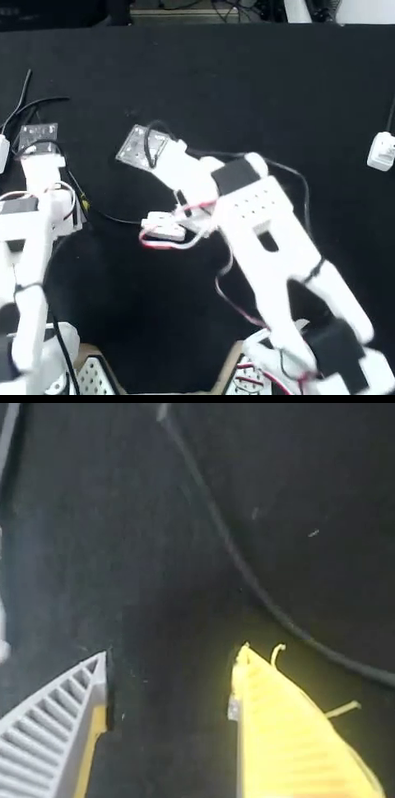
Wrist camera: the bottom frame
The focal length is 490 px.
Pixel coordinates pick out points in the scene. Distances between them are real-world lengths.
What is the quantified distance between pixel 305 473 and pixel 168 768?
9.8 cm

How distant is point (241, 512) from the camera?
147mm

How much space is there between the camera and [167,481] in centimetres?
14.5

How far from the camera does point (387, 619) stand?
0.15 metres

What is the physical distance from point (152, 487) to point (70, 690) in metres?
0.07

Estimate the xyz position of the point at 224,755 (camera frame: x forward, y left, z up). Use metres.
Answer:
(0.151, -0.008, -0.047)

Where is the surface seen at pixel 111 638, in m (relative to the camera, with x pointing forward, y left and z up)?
(0.145, 0.026, -0.012)

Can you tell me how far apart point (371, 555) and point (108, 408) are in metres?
0.09

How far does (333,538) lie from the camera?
15.0cm

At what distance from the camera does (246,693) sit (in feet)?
0.36

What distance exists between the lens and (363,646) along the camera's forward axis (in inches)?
6.02

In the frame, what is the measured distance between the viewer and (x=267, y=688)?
0.363 feet

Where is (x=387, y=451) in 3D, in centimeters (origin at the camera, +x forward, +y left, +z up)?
(15.1, -5.7, 4.4)

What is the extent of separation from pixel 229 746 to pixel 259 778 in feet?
0.22

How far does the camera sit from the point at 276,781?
0.09 m

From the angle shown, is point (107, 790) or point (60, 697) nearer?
point (60, 697)

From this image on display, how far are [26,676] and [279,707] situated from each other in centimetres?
7.9

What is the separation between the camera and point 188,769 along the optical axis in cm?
15.0

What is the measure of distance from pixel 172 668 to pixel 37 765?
66 millimetres

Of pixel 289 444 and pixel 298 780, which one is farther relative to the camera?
pixel 289 444

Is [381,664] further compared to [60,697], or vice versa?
[381,664]
